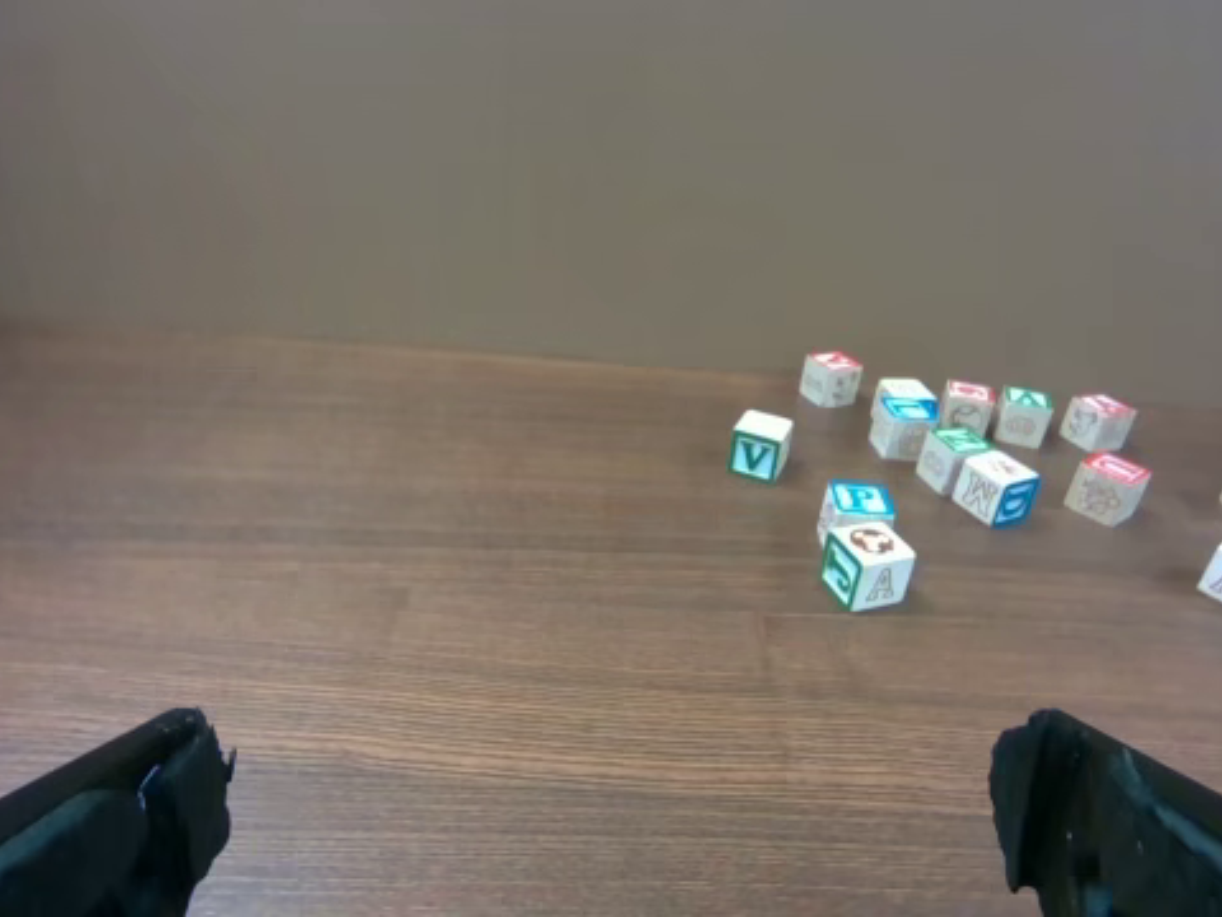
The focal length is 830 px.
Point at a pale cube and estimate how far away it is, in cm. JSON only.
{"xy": [999, 485], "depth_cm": 45.4}
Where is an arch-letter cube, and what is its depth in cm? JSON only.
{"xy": [869, 559], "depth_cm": 37.9}
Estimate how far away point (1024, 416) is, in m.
0.55
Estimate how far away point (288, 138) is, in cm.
55.1
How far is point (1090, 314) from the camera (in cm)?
60.6
